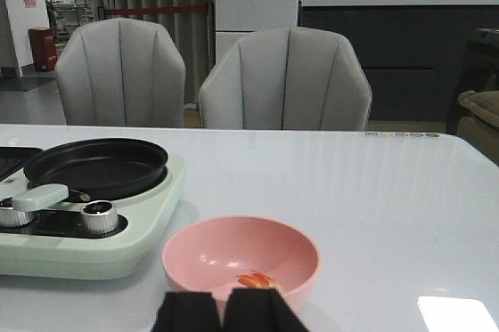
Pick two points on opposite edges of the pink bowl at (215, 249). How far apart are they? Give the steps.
Physical size ≈ 12.7 cm
Edge pixels: (164, 269), (319, 259)
Size in pixels = √((319 - 164)² + (269 - 259)²) = 155 px
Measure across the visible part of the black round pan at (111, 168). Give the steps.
Physical size ≈ 15.7 cm
Edge pixels: (24, 173), (165, 166)
Size in pixels = √((165 - 24)² + (173 - 166)²) = 141 px
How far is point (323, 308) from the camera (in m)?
0.393
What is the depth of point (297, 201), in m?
0.593
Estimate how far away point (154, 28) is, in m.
1.713
